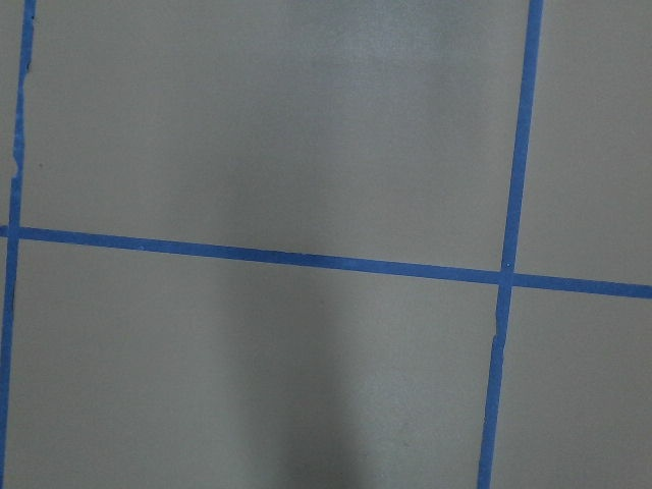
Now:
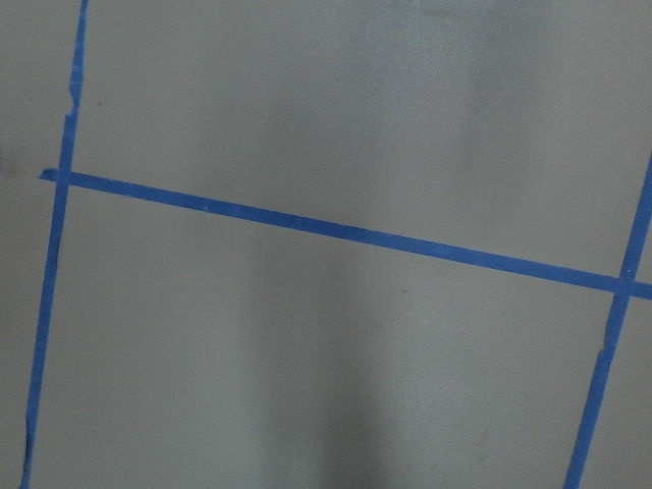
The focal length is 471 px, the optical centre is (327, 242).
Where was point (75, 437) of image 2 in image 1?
[43, 468]
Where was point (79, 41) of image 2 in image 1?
[20, 112]
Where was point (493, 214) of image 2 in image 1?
[389, 228]
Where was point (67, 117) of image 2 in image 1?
[13, 179]
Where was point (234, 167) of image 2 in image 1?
[164, 209]
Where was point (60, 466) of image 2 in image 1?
out of view
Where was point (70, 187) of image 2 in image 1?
[21, 241]
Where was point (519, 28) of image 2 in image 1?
[391, 70]
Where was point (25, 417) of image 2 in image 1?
out of view
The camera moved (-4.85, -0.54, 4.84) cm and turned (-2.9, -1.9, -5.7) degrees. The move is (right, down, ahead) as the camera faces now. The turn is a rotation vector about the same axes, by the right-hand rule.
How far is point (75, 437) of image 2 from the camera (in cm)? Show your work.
Same point in image 1: (43, 468)
Lens distortion: small
Without the rotation = (43, 468) rotated by (2.9, 1.9, 5.7) degrees = (51, 408)
Parallax in y = 408 − 437 = -29 px
Pixels from centre = 408 − 242 = 166 px
Depth = (focal length × move down − pixels from centre × move ahead) / parallax = (471 × (-0.54) − 166 × 4.84) / (-29) = (-254.34 − 803.44) / (-29) = -1057.78 / (-29) = 36.5 cm
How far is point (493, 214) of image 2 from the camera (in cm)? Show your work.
Same point in image 1: (389, 228)
Lens distortion: small
Without the rotation = (389, 228) rotated by (2.9, 1.9, 5.7) degrees = (407, 211)
Parallax in x = 407 − 493 = -86 px
Pixels from centre = 407 − 327 = 80 px
Depth = (focal length × move right − pixels from centre × move ahead) / parallax = (471 × (-4.85) − 80 × 4.84) / (-86) = (-2284.35 − 387.2) / (-86) = -2671.55 / (-86) = 31.1 cm
